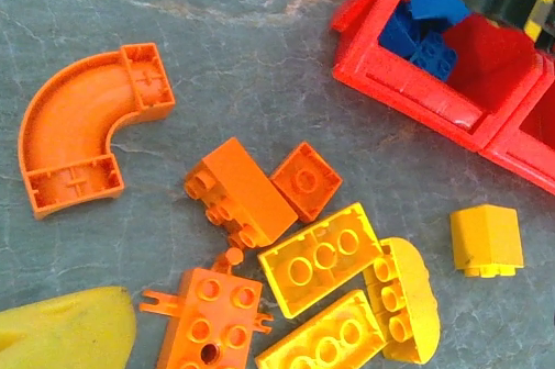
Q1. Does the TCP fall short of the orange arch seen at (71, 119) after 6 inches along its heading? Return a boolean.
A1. false

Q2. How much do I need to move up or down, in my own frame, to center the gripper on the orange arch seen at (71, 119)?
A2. up by 0.2 inches

